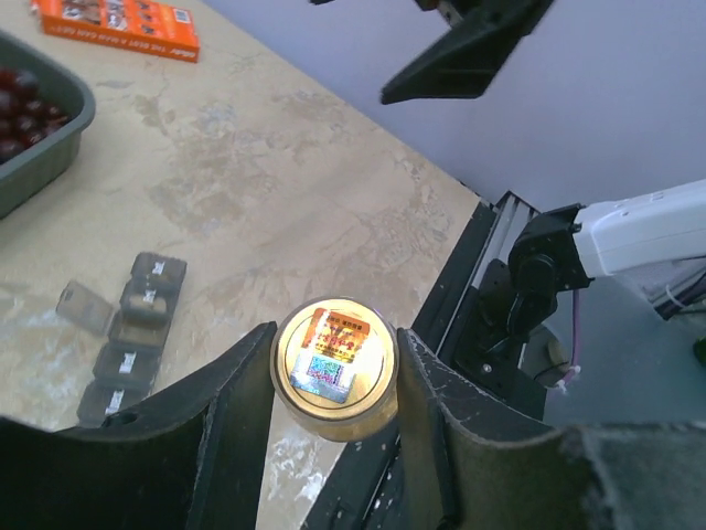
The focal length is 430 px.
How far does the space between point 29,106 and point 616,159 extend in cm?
70.7

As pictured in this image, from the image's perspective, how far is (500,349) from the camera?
472 millimetres

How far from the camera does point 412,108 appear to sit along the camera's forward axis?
0.711 m

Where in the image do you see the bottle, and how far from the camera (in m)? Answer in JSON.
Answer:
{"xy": [333, 367], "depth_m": 0.127}

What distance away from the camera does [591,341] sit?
21.90 inches

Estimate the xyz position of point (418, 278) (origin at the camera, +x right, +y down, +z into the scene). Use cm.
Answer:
(6.9, 1.2, 50.8)

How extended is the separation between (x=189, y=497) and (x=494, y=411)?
55 mm

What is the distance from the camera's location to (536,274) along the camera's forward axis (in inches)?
16.14

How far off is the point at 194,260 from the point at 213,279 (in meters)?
0.027

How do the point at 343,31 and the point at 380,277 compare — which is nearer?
the point at 380,277

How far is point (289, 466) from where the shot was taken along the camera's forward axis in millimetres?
321

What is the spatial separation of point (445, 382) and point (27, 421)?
29.9 cm

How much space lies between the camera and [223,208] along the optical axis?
1.478 feet

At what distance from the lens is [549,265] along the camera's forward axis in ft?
1.306

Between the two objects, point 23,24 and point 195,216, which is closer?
point 195,216

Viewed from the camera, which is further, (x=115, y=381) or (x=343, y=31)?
(x=343, y=31)

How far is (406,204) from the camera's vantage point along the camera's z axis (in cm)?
58.9

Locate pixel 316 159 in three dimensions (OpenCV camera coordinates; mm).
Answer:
(-58, -144, 569)
